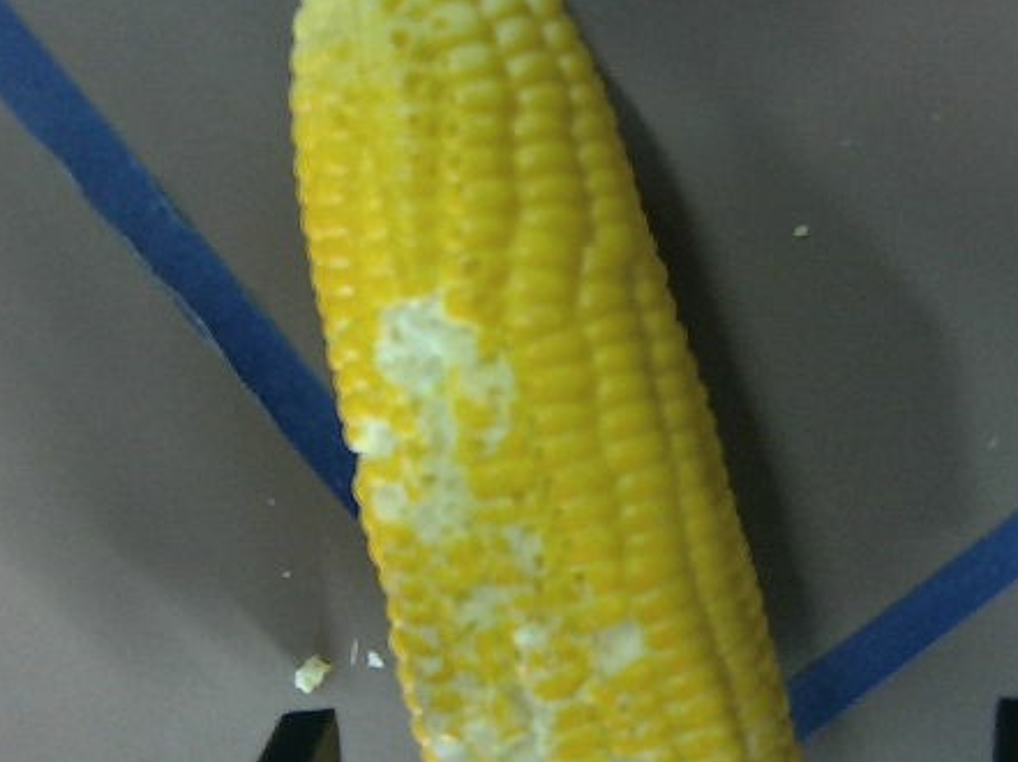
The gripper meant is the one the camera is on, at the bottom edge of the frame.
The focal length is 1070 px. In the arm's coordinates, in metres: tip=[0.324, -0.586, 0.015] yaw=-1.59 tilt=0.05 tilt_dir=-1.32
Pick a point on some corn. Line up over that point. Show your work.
Corn: at (582, 650)
Spot straight below the gripper: (659, 727)
Error right in the image ≈ -0.013 m
Error up in the image ≈ 0.024 m
Image right, in the arm's axes = (cos(yaw), sin(yaw)) = (cos(-1.59), sin(-1.59)) = (-0.019, -1.000)
Image up, in the arm's axes = (-sin(yaw), cos(yaw)) = (1.000, -0.019)
Move = error right * image right + error up * image up = -0.013 * (-0.019, -1.000) + 0.024 * (1.000, -0.019) = (0.024, 0.013) m
Target = tip + move = (0.324, -0.586) + (0.024, 0.013) = (0.348, -0.573) m
Length of the move = sqrt(0.024^2 + 0.013^2) = 0.027 m
Lined up to begin with (within 0.02 m)? 0.027 >= 0.02, so no
